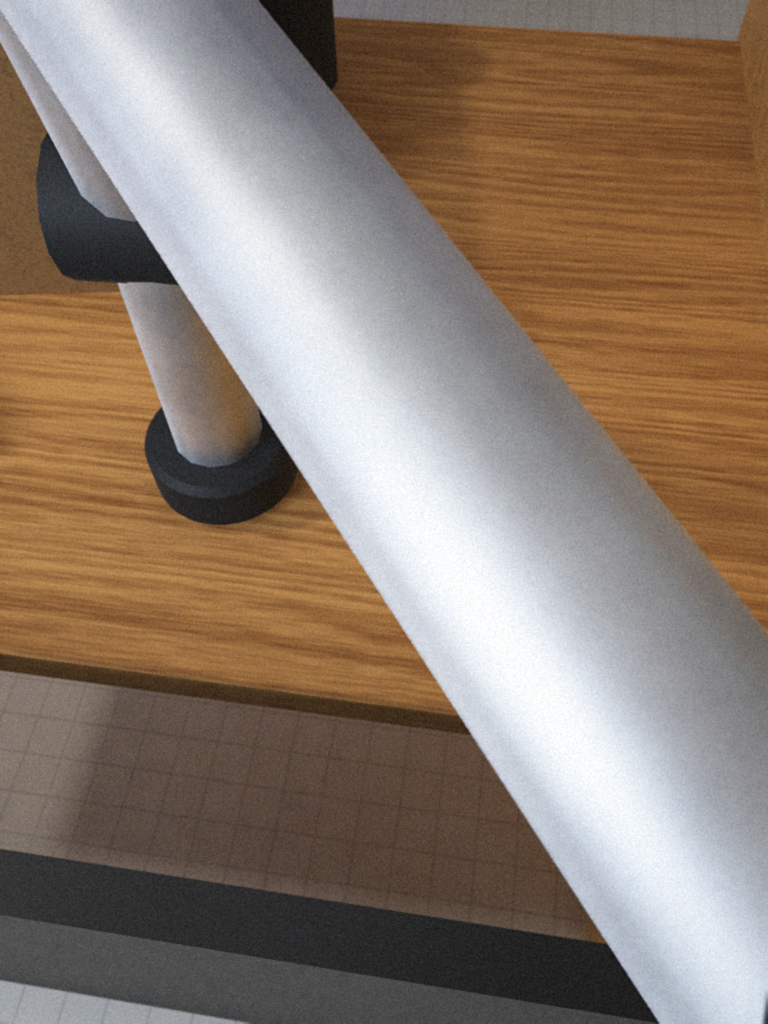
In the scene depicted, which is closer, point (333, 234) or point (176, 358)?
point (333, 234)

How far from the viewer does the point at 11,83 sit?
1.543 ft

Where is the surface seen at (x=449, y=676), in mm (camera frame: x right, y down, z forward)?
(10, 26, 138)

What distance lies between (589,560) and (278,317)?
0.07m

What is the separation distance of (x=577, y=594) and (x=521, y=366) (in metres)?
0.04

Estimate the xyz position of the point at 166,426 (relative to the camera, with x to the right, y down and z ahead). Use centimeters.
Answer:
(-12.0, -4.7, 48.7)

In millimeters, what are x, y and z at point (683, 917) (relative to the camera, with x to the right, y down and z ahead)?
(39, 53, 115)

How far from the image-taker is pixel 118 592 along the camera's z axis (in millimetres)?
471

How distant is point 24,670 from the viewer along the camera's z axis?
47.2 centimetres

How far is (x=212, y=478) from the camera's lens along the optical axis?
467 millimetres

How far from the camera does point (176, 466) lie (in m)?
0.47

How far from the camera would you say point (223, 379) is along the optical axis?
1.382ft

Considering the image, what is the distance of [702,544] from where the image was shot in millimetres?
480

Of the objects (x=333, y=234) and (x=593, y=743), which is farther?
(x=333, y=234)

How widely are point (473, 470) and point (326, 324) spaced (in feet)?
0.12

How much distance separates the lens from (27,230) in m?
0.55

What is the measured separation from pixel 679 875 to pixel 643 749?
0.054 feet

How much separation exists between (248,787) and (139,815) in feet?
0.44

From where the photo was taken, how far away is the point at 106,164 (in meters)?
0.18

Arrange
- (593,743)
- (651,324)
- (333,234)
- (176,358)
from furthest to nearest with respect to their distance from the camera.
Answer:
(651,324), (176,358), (333,234), (593,743)

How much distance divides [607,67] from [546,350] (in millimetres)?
325

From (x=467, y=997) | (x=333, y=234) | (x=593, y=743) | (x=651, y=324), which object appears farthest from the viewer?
(x=651, y=324)
